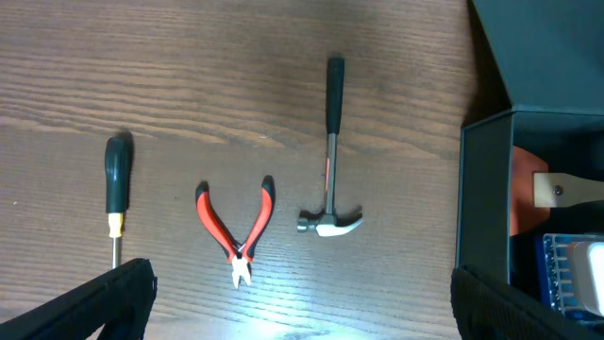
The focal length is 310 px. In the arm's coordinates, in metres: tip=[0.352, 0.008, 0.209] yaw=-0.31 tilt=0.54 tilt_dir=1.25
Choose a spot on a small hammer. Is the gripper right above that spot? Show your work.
Small hammer: at (330, 226)
Where the gripper would land: (301, 221)
Offset right in the image ≈ 0.029 m
Offset up in the image ≈ -0.003 m
Image right, in the arm's axes = (cos(yaw), sin(yaw)) = (cos(-0.31), sin(-0.31)) = (0.952, -0.305)
Image up, in the arm's axes = (-sin(yaw), cos(yaw)) = (0.305, 0.952)
Move = offset right × image right + offset up × image up = 0.029 × (0.952, -0.305) + (-0.003) × (0.305, 0.952) = (0.027, -0.012) m
Goal = tip + move = (0.352, 0.008) + (0.027, -0.012) = (0.379, -0.004) m
Length of the move = √(0.027² + (-0.012)²) = 0.030 m
Lined up (within 0.02 m)? 0.030 ≥ 0.02, so no
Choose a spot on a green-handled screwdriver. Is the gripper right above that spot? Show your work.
Green-handled screwdriver: at (118, 151)
Where the gripper would land: (301, 221)
Offset right in the image ≈ -0.181 m
Offset up in the image ≈ 0.068 m
Image right, in the arm's axes = (cos(yaw), sin(yaw)) = (cos(-0.31), sin(-0.31)) = (0.952, -0.305)
Image up, in the arm's axes = (-sin(yaw), cos(yaw)) = (0.305, 0.952)
Move = offset right × image right + offset up × image up = -0.181 × (0.952, -0.305) + 0.068 × (0.305, 0.952) = (-0.152, 0.120) m
Goal = tip + move = (0.352, 0.008) + (-0.152, 0.120) = (0.200, 0.128) m
Length of the move = √((-0.152)² + 0.120²) = 0.194 m
Lined up (within 0.02 m)? 0.194 ≥ 0.02, so no
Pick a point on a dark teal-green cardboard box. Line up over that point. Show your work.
Dark teal-green cardboard box: at (544, 33)
Where the gripper would land: (301, 221)
Offset right in the image ≈ 0.228 m
Offset up in the image ≈ 0.181 m
Image right, in the arm's axes = (cos(yaw), sin(yaw)) = (cos(-0.31), sin(-0.31)) = (0.952, -0.305)
Image up, in the arm's axes = (-sin(yaw), cos(yaw)) = (0.305, 0.952)
Move = offset right × image right + offset up × image up = 0.228 × (0.952, -0.305) + 0.181 × (0.305, 0.952) = (0.272, 0.103) m
Goal = tip + move = (0.352, 0.008) + (0.272, 0.103) = (0.624, 0.111) m
Length of the move = √(0.272² + 0.103²) = 0.291 m
Already lined up (within 0.02 m)? 0.291 ≥ 0.02, so no
